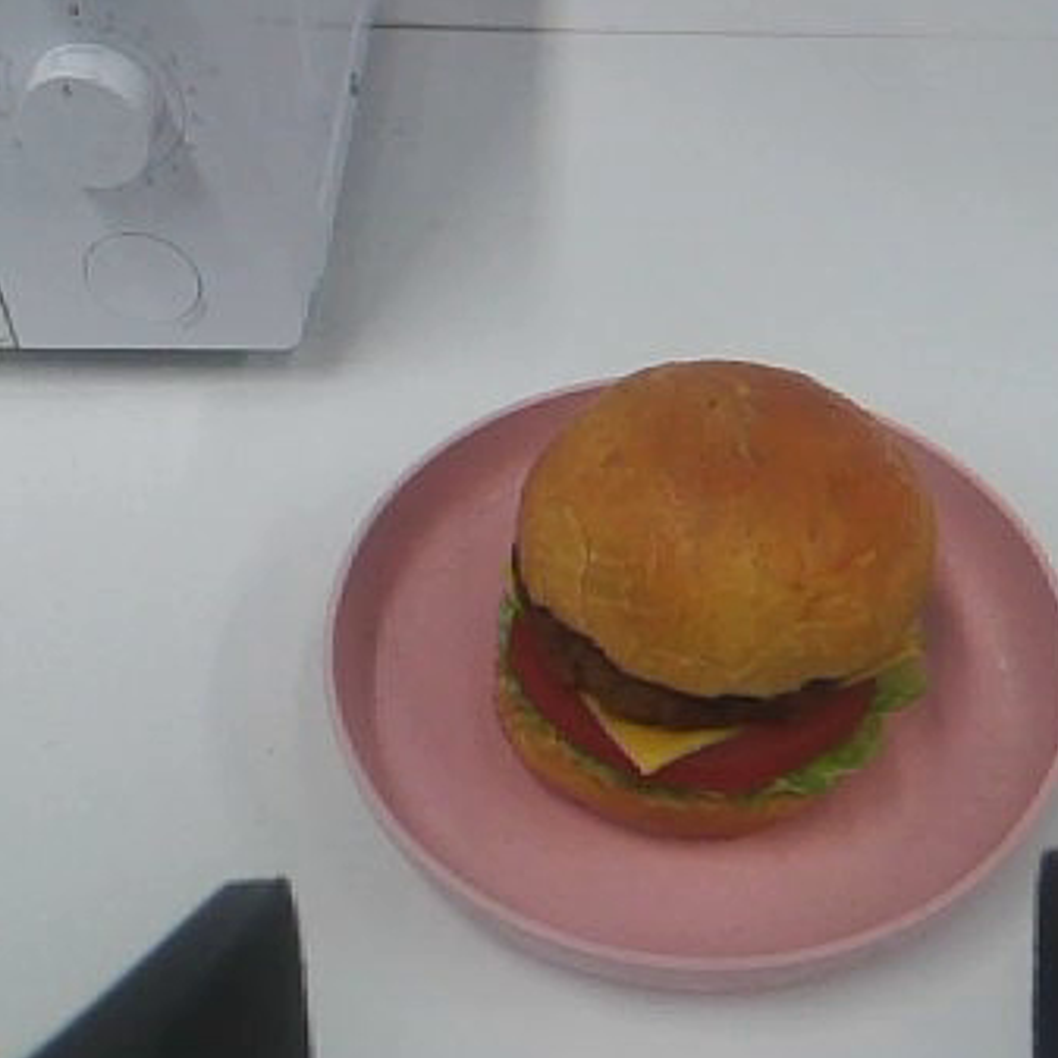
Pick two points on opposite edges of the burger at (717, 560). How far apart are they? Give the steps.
Real size: about 12.1 cm
Edge pixels: (698, 837), (732, 361)
Apparent size = sqrt((732 - 698)^2 + (837 - 361)^2) = 477 px
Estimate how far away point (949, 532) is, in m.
0.471
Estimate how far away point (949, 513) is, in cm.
47.3
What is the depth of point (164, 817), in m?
0.419
